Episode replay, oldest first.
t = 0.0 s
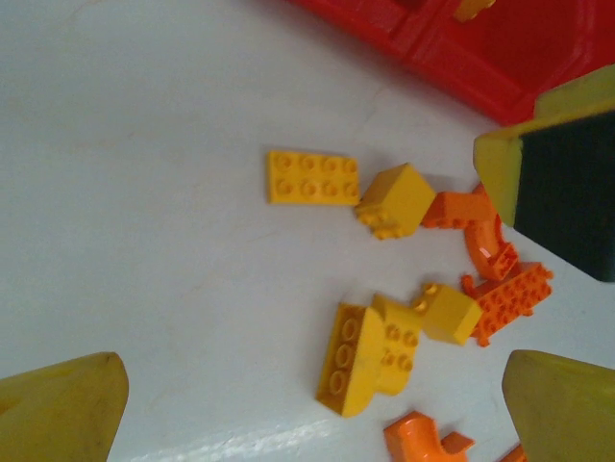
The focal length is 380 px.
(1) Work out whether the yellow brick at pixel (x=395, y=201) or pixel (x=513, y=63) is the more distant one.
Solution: pixel (x=513, y=63)
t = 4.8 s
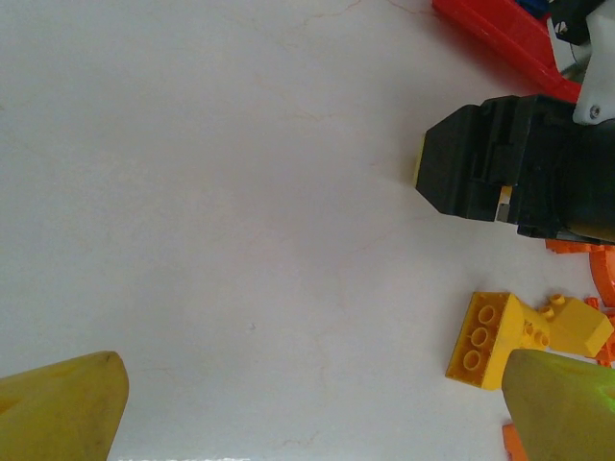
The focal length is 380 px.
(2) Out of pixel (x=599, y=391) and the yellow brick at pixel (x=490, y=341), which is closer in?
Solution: pixel (x=599, y=391)
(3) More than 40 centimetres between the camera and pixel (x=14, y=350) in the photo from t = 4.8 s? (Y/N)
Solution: N
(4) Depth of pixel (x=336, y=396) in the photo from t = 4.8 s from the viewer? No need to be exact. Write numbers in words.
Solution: twenty-two centimetres
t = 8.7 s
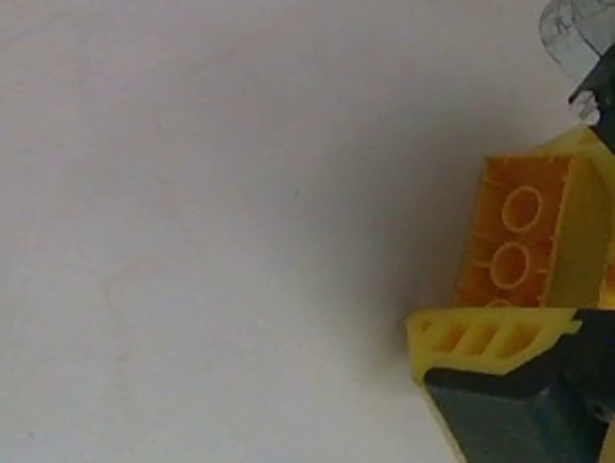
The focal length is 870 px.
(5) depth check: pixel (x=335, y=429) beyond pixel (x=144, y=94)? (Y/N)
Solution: Y
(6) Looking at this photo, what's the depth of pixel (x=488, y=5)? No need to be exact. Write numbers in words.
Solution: twenty-seven centimetres
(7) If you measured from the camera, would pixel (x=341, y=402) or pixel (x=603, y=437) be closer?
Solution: pixel (x=603, y=437)
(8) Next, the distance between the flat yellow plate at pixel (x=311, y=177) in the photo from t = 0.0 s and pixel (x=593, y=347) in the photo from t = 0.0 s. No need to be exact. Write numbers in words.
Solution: thirty-six centimetres
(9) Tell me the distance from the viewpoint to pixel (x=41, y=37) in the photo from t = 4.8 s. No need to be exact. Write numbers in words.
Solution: nineteen centimetres
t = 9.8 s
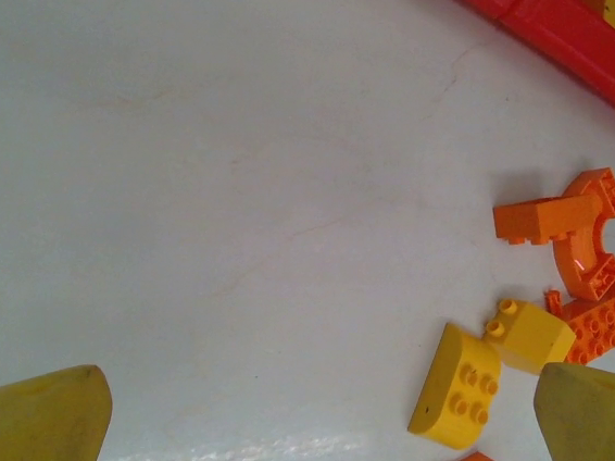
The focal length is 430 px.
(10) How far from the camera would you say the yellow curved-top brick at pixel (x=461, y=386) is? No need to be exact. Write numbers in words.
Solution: twenty-two centimetres
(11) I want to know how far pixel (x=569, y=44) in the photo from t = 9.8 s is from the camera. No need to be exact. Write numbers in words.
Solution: twenty-four centimetres
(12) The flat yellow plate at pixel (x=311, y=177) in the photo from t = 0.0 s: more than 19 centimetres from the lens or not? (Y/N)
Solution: Y
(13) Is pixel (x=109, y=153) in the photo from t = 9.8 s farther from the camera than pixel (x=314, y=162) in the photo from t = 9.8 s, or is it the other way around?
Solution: pixel (x=314, y=162) in the photo from t = 9.8 s
